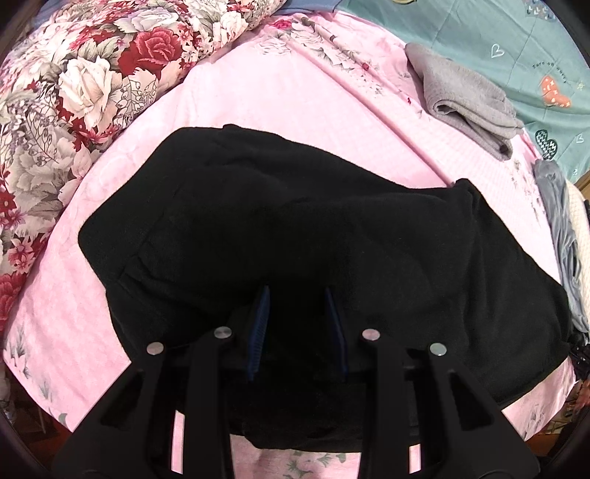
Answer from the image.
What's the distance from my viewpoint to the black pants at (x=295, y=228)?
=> Approx. 11.9 centimetres.
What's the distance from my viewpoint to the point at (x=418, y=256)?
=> Approx. 13.6 centimetres.
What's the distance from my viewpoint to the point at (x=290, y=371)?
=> Approx. 10.2 centimetres.
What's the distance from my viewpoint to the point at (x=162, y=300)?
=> Approx. 9.6 centimetres.
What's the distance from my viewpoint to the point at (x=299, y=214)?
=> Approx. 12.1 centimetres.
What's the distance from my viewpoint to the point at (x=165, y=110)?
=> Approx. 18.3 centimetres.
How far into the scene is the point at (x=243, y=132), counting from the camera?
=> Approx. 14.2 centimetres.
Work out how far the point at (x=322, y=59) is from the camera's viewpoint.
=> Approx. 27.0 centimetres.
